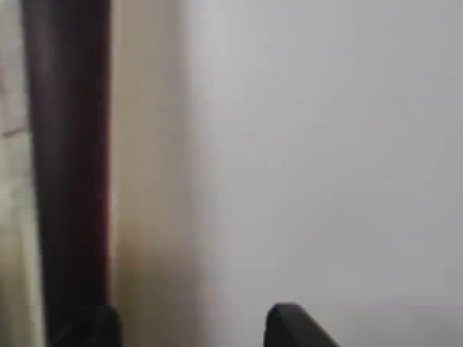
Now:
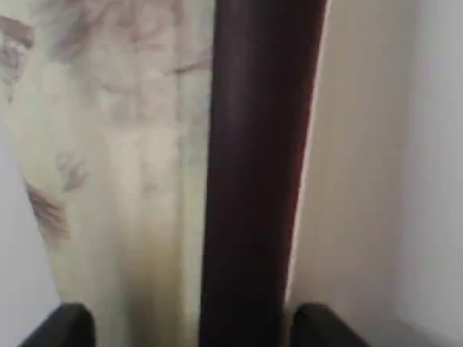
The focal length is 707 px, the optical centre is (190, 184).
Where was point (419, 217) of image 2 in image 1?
[195, 229]
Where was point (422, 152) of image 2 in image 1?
[190, 180]
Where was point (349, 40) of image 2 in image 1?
[129, 101]
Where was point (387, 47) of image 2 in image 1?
[155, 105]
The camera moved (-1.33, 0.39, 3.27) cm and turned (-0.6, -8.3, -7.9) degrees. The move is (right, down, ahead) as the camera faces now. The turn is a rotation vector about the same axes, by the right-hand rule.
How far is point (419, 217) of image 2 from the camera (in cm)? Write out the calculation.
Match in image 1: (195, 229)
Lens distortion: small
Corrected for the turn = (195, 229) rotated by (0.6, 8.3, 7.9) degrees = (292, 229)
Disparity in x = 292 - 419 = -127 px
Pixels from centre = 292 - 190 = 102 px
Depth = (focal length * move right - pixels from centre * move ahead) / disparity = (707 * (-1.33) - 102 * 3.27) / (-127) = (-940.31 - 333.54) / (-127) = -1273.85 / (-127) = 10.0 cm
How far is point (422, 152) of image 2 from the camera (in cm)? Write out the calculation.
Match in image 1: (190, 180)
Lens distortion: small
Corrected for the turn = (190, 180) rotated by (0.6, 8.3, 7.9) degrees = (294, 180)
Disparity in x = 294 - 422 = -128 px
Pixels from centre = 294 - 190 = 104 px
Depth = (focal length * move right - pixels from centre * move ahead) / disparity = (707 * (-1.33) - 104 * 3.27) / (-128) = (-940.31 - 340.08) / (-128) = -1280.39 / (-128) = 10.0 cm
